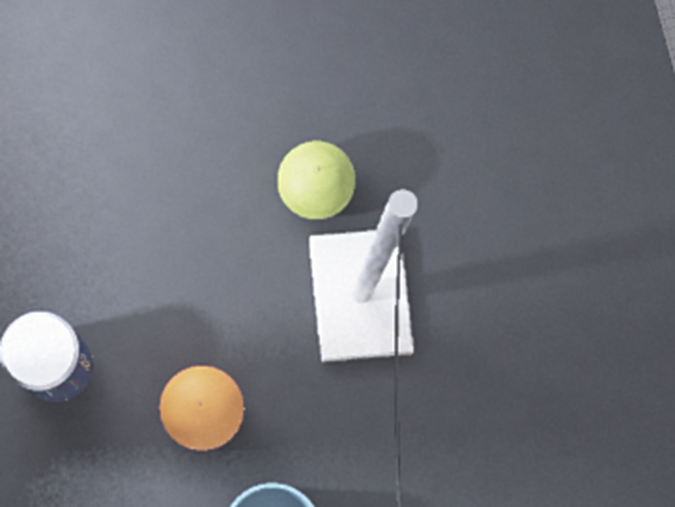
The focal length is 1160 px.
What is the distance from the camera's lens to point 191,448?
1.121 m

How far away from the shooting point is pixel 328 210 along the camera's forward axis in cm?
118.1

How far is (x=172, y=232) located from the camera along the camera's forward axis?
1.215 metres

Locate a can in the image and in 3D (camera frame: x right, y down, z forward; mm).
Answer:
(45, 356), at (-272, 96, 1066)

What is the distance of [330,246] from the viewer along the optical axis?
1.208m

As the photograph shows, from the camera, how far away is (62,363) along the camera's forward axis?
1066mm

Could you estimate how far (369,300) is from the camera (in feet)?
3.923
